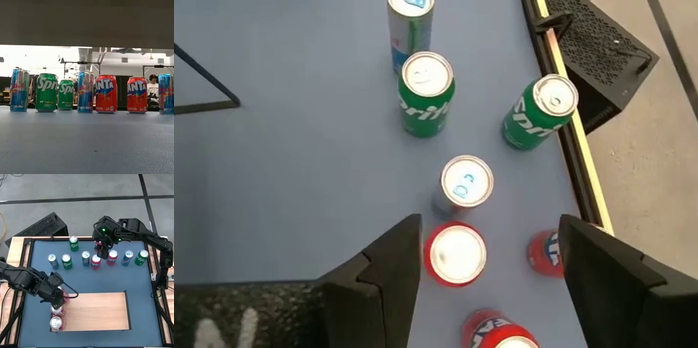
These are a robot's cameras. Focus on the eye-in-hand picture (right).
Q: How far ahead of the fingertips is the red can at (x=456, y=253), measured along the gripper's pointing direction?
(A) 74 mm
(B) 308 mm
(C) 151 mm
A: (C) 151 mm
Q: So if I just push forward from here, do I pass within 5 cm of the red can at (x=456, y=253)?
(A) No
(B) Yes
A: (A) No
